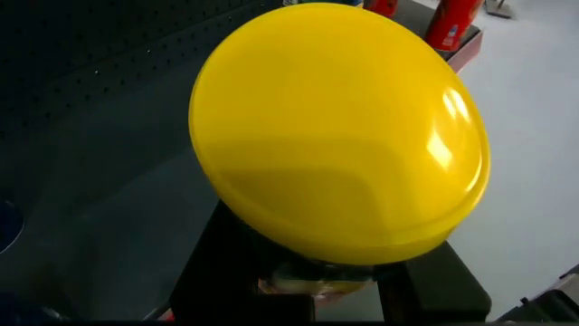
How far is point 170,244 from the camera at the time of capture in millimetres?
282

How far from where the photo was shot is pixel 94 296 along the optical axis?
251 mm

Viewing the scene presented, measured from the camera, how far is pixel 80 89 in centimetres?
38.0

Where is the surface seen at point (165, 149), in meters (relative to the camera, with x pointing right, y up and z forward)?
(-0.143, 0.018, 0.357)

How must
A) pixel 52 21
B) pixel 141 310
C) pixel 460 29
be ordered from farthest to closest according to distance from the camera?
pixel 460 29 > pixel 52 21 > pixel 141 310

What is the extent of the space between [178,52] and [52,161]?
22.7 cm

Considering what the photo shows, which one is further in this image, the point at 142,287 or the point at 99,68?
the point at 99,68

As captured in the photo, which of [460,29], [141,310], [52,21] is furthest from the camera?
[460,29]

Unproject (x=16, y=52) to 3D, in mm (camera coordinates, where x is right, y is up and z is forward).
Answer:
(-283, 118, 317)

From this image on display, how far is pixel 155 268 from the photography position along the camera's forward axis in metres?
0.267

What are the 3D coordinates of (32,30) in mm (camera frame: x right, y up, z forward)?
(-267, 142, 316)

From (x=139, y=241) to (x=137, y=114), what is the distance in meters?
0.188

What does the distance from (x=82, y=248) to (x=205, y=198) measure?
119 millimetres

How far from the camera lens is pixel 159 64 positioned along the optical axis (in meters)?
0.440

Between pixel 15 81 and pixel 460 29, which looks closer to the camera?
pixel 15 81

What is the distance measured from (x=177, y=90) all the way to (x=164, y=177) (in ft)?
0.525

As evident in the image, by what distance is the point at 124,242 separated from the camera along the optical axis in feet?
0.924

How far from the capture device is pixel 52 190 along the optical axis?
1.037 ft

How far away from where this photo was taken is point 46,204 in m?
0.305

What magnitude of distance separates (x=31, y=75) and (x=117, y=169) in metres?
0.143

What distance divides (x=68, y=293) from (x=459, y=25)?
0.655 metres

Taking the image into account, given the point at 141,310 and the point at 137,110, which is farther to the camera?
the point at 137,110

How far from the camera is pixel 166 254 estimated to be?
275 mm
